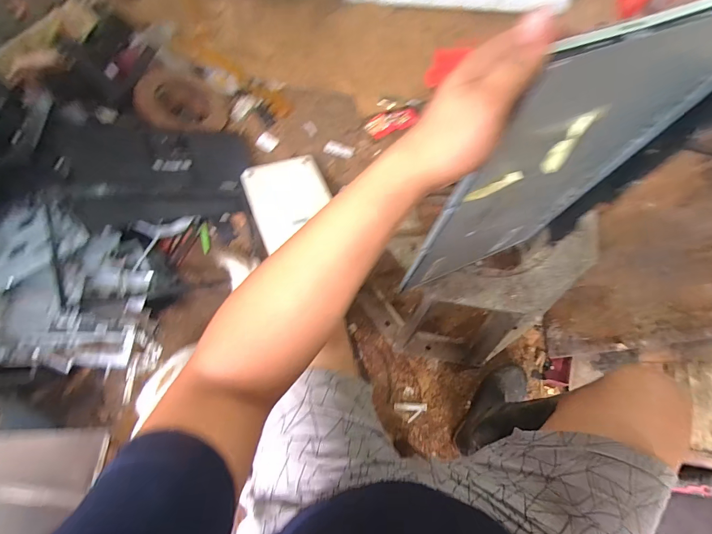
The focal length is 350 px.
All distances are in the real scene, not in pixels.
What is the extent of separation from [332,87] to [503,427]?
3.644 ft

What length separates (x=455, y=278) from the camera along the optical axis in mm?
604

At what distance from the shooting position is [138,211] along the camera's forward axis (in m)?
0.89

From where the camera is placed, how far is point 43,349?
748 mm

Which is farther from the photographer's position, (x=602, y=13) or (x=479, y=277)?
(x=602, y=13)

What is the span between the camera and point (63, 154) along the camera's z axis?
0.82 meters

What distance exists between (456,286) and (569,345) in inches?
18.39

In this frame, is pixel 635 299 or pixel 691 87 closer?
pixel 691 87

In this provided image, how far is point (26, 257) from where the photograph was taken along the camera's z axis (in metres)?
0.75

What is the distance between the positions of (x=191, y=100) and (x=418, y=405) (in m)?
1.10

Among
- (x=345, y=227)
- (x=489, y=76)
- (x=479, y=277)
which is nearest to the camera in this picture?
(x=489, y=76)

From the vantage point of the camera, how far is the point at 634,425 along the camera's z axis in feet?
1.34

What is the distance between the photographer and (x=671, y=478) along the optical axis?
1.314 ft

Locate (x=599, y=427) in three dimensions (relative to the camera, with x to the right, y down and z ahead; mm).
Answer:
(299, 197, 432)

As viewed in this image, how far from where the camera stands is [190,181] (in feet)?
3.23

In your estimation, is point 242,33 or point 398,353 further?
point 242,33

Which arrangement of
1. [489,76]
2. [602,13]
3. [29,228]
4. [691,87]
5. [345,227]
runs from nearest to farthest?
[489,76]
[345,227]
[691,87]
[29,228]
[602,13]

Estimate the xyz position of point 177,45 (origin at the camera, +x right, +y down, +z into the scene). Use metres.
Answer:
(-0.557, -0.691, 1.101)

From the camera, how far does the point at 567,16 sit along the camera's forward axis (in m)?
1.31

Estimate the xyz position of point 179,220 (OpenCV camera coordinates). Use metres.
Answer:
(-0.480, -0.127, 0.961)

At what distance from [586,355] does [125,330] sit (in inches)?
42.27

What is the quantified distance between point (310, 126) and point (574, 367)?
101.6 cm

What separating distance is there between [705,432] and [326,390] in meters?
0.67
